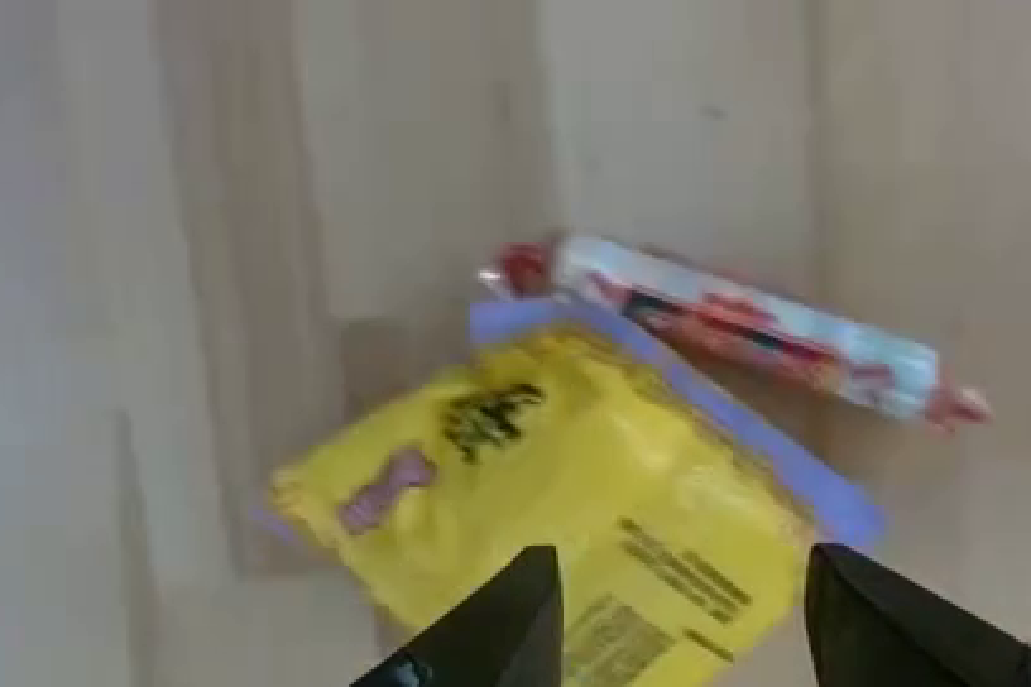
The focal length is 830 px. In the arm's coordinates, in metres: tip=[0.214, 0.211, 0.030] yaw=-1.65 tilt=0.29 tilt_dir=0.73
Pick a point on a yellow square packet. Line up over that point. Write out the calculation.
Yellow square packet: at (554, 526)
Where the gripper would land: (722, 547)
Gap right in the image ≈ -0.026 m
Gap up in the image ≈ 0.004 m
Image right, in the arm's axes = (cos(yaw), sin(yaw)) = (cos(-1.65), sin(-1.65)) = (-0.079, -0.997)
Image up, in the arm's axes = (-sin(yaw), cos(yaw)) = (0.997, -0.079)
Move = gap right · image right + gap up · image up = -0.026 · (-0.079, -0.997) + 0.004 · (0.997, -0.079) = (0.006, 0.026) m
Goal = tip + move = (0.214, 0.211) + (0.006, 0.026) = (0.220, 0.237) m
Distance to move = √(0.006² + 0.026²) = 0.027 m
Already lined up (within 0.02 m)? 0.027 ≥ 0.02, so no
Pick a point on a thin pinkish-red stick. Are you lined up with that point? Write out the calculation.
Thin pinkish-red stick: at (746, 329)
Where the gripper would land: (722, 547)
Gap right in the image ≈ 0.002 m
Gap up in the image ≈ 0.034 m
Image right, in the arm's axes = (cos(yaw), sin(yaw)) = (cos(-1.65), sin(-1.65)) = (-0.079, -0.997)
Image up, in the arm's axes = (-sin(yaw), cos(yaw)) = (0.997, -0.079)
Move = gap right · image right + gap up · image up = 0.002 · (-0.079, -0.997) + 0.034 · (0.997, -0.079) = (0.034, -0.005) m
Goal = tip + move = (0.214, 0.211) + (0.034, -0.005) = (0.248, 0.206) m
Distance to move = √(0.034² + (-0.005)²) = 0.034 m
Lined up (within 0.02 m)? 0.034 ≥ 0.02, so no
